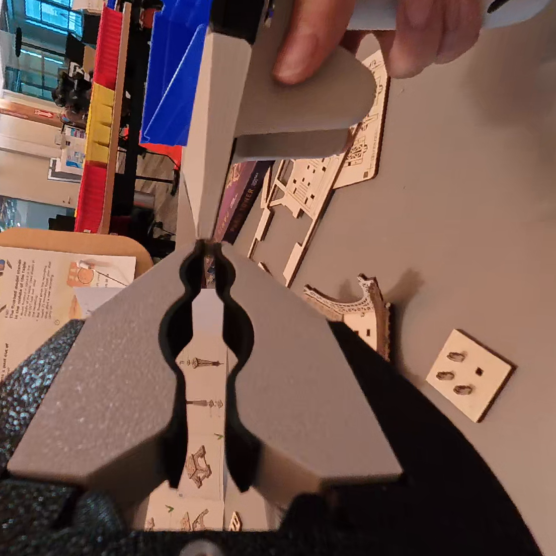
Determine whether pixel 258,236 or pixel 319,333 is closer to the camera.
Pixel 319,333
Estimate how far pixel 548,271 lies from pixel 112,415 in the physical scene.
About 0.189 meters
Distance, pixel 221,18 to pixel 319,333?
About 0.099 meters
I'd like the distance from the camera to pixel 159,411.
About 0.071 meters
If you stretched a string from pixel 159,411 straight to pixel 258,236, how long would it be?
About 0.358 meters
Distance of pixel 548,271 from the lens?
About 0.193 meters
What's the distance to pixel 112,415 from the camera position?
About 0.069 meters
Estimate how far from the lens pixel 360,433 is.
About 0.074 meters
